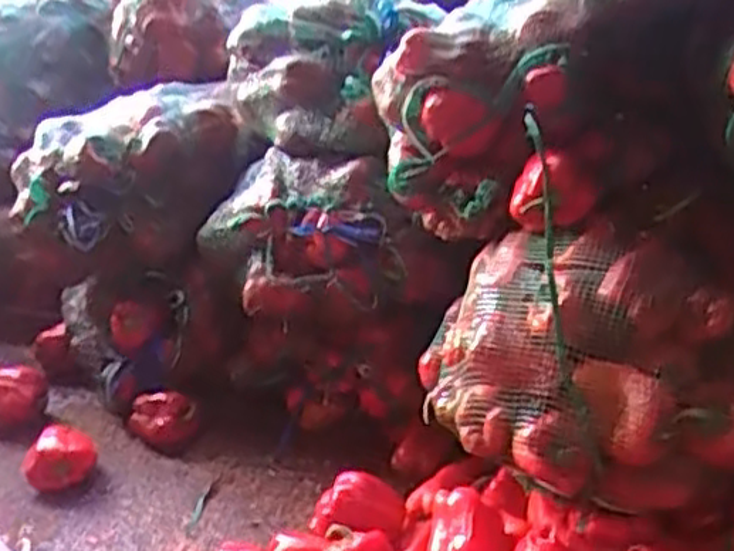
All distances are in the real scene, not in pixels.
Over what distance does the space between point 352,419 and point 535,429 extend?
1.582 feet

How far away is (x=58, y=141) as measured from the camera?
1.454m

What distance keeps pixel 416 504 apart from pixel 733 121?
2.079ft

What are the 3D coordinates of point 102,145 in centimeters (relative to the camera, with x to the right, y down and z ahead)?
(-41.0, -20.2, 142.5)

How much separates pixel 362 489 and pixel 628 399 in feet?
1.241

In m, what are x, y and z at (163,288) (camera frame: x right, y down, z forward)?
(-0.331, 0.022, 1.496)

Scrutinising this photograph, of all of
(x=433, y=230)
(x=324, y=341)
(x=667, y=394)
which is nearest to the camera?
(x=667, y=394)

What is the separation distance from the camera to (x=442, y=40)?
1.099 metres

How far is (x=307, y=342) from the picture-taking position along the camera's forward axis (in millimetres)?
1401

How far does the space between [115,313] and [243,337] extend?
0.797 feet

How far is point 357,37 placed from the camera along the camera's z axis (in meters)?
1.326

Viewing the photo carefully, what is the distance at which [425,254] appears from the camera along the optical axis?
122.8 centimetres

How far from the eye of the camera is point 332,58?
1.307 m

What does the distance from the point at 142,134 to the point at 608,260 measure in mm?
778

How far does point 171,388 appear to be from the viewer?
148.0 cm

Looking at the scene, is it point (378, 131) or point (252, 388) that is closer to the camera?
point (378, 131)

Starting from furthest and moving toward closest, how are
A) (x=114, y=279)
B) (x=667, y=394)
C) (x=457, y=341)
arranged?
(x=114, y=279) → (x=457, y=341) → (x=667, y=394)

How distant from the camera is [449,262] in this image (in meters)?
1.208

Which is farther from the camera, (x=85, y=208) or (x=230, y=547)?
(x=85, y=208)

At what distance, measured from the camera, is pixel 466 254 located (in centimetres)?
118.8

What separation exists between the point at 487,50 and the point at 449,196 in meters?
0.179

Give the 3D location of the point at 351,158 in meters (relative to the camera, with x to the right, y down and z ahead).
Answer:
(-0.022, -0.169, 1.314)
